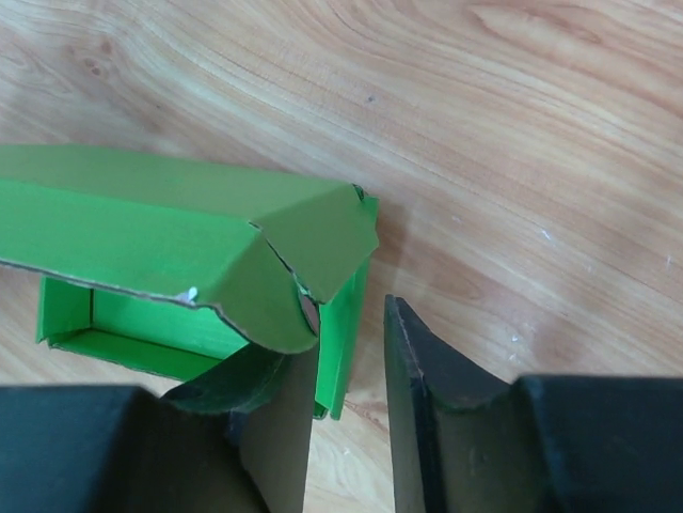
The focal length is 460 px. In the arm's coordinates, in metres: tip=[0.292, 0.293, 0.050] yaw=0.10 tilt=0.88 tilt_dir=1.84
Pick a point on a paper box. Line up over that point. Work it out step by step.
Paper box: pixel (200, 257)
Going straight down, the gripper lands at: (349, 300)
Error right in the image ~ -0.003 m
Error up in the image ~ 0.018 m
Image right, in the arm's axes = (cos(yaw), sin(yaw)) = (cos(0.10), sin(0.10)) = (0.995, 0.100)
Image up, in the arm's axes = (-sin(yaw), cos(yaw)) = (-0.100, 0.995)
Move = error right * image right + error up * image up = -0.003 * (0.995, 0.100) + 0.018 * (-0.100, 0.995) = (-0.005, 0.018) m
New position = tip + move = (0.292, 0.293) + (-0.005, 0.018) = (0.287, 0.311) m
Length of the move = sqrt((-0.005)**2 + 0.018**2) = 0.019 m
Lined up before the move (within 0.02 m)? 0.019 < 0.02, so yes
